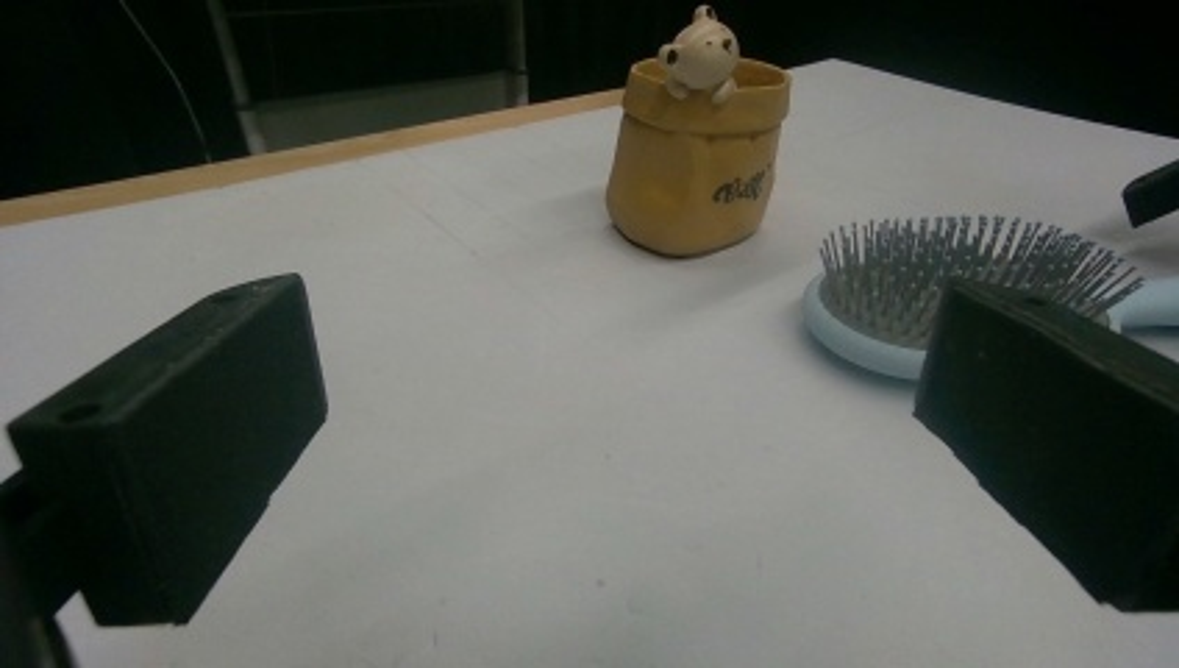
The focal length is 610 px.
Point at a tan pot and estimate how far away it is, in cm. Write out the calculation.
Pixel: (690, 187)
Opposite edges: (678, 254), (708, 93)
Span in pixels = sqrt((708 - 678)^2 + (254 - 93)^2) = 164 px
True span: about 7.2 cm
Depth = focal length * true span / span in pixels = 610 * 7.2 / 164 = 26.8 cm
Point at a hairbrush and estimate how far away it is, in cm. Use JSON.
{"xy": [907, 254], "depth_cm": 23.4}
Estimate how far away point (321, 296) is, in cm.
25.7
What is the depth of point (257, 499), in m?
0.074
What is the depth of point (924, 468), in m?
0.189
